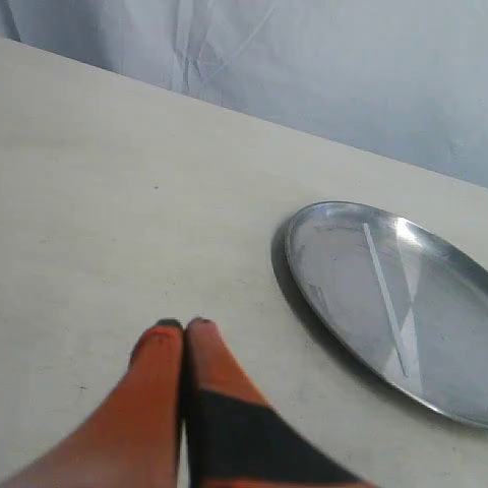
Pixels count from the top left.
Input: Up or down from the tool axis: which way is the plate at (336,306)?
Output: down
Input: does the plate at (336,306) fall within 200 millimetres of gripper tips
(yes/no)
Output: no
